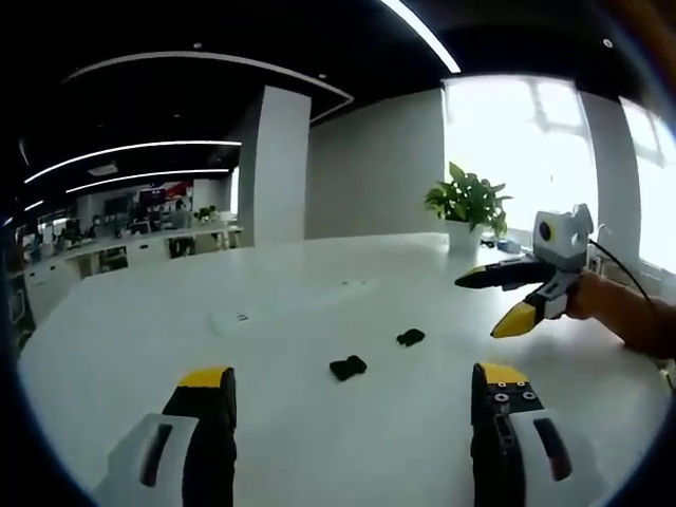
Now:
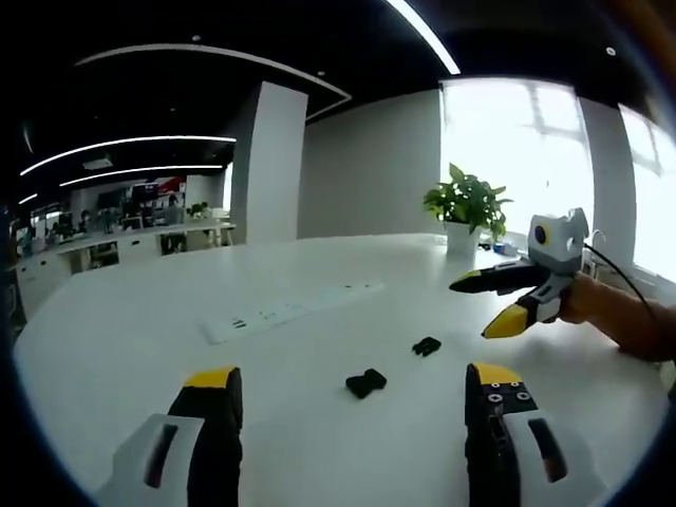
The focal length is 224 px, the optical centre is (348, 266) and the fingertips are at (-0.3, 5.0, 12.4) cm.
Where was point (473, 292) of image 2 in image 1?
[478, 287]
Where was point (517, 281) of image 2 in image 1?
[521, 276]
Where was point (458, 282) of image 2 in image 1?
[464, 278]
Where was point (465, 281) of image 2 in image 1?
[470, 277]
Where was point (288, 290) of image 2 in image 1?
[290, 288]
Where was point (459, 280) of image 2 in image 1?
[465, 275]
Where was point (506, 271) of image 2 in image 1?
[511, 267]
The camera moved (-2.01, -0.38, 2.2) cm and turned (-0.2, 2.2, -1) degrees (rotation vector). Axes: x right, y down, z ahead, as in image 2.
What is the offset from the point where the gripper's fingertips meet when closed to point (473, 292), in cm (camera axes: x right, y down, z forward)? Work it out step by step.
Match in image 1: (478, 287)
Lens distortion: too large to triangulate
Estimated depth: about 27.1 cm
Right of the camera: about 17.1 cm
Down from the camera: about 3.5 cm
From the fingertips = (right, down, depth) - fingertips = (17.1, 3.5, 27.1) - (-0.3, 5.0, 12.4) = (17.4, -1.5, 14.7) cm
Between the fingers? no
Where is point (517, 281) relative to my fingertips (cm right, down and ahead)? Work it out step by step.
Match in image 1: (521, 276)
Lens distortion: too large to triangulate
Estimated depth: about 23.9 cm
Right of the camera: about 22.7 cm
Down from the camera: about 2.0 cm
From the fingertips = (right, down, depth) - fingertips = (22.7, 2.0, 23.9) - (-0.3, 5.0, 12.4) = (23.0, -3.0, 11.5) cm
Between the fingers? no
